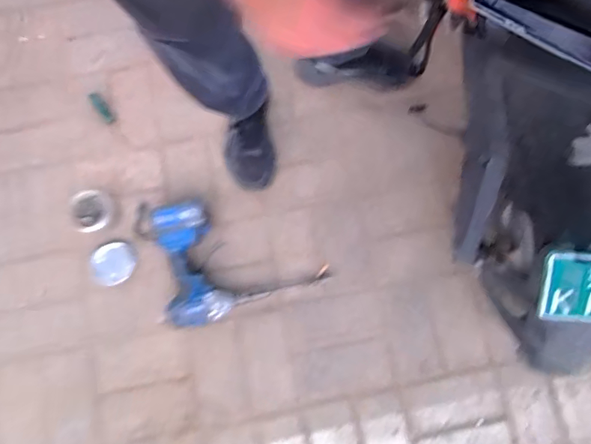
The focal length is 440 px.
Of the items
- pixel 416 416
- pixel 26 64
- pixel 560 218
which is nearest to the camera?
pixel 560 218

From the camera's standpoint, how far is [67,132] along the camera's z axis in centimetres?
100.5

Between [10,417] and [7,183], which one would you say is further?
[7,183]

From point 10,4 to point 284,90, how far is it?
27.28 inches

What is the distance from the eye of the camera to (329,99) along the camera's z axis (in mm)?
986

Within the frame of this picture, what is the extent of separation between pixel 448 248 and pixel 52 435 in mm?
862

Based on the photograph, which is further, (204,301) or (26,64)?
(26,64)

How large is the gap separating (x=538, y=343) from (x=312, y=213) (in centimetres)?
48.9

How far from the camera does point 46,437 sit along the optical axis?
2.851 ft

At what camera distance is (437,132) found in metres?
0.92

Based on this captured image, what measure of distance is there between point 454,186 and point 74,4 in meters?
0.97

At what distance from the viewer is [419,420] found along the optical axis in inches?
32.75

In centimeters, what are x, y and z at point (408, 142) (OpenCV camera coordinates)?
(24.7, -17.2, 93.9)

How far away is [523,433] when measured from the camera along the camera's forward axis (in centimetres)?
84.5

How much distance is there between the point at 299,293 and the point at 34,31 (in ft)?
2.87

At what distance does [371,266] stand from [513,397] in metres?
0.39

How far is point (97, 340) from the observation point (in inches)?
35.79

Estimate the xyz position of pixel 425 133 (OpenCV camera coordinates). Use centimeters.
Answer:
(28.2, -19.0, 92.9)

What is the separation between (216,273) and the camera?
2.978 ft

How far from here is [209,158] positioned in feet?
3.17

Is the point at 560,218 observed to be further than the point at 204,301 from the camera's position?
No

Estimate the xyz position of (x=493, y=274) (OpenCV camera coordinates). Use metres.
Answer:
(0.344, 0.090, 0.737)

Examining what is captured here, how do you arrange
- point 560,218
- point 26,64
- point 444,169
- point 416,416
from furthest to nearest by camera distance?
point 26,64, point 444,169, point 416,416, point 560,218
